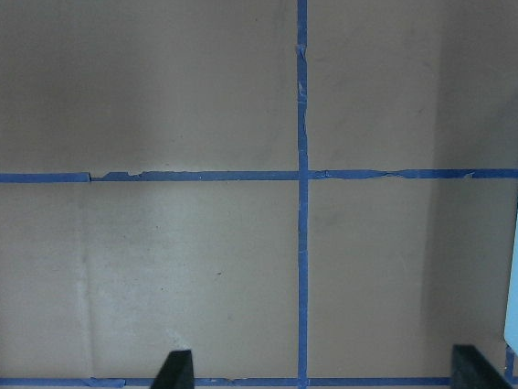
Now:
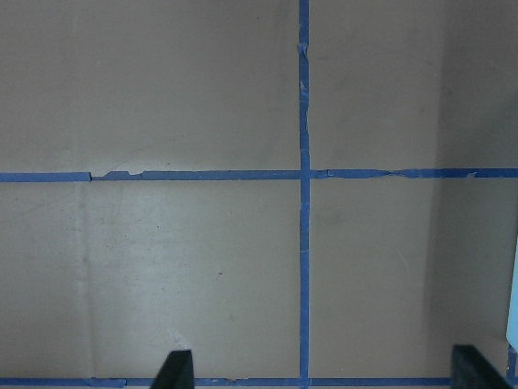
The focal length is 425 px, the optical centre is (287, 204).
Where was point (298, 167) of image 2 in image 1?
[296, 168]
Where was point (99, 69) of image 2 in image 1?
[98, 70]
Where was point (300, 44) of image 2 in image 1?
[298, 45]
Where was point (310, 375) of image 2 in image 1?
[308, 375]
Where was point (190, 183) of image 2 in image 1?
[189, 184]
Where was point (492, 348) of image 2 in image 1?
[490, 348]
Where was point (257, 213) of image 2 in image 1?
[255, 214]
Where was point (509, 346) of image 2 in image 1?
[507, 346]
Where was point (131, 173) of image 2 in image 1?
[130, 174]
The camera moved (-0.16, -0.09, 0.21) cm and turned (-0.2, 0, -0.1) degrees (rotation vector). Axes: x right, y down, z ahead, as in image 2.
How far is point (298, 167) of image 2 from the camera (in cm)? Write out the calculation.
Match in image 1: (296, 168)
Lens distortion: small
Corrected for the turn = (296, 168) rotated by (0.2, 0, 0.1) degrees = (296, 167)
Disparity in x = 296 - 298 = -2 px, too small to triangulate
Depth by eye: about 45.2 cm
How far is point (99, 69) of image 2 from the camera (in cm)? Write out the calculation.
Match in image 1: (98, 70)
Lens distortion: small
Corrected for the turn = (98, 70) rotated by (0.2, 0, 0.1) degrees = (98, 68)
Disparity in x = 98 - 99 = -1 px, too small to triangulate
Depth by eye: about 44.0 cm
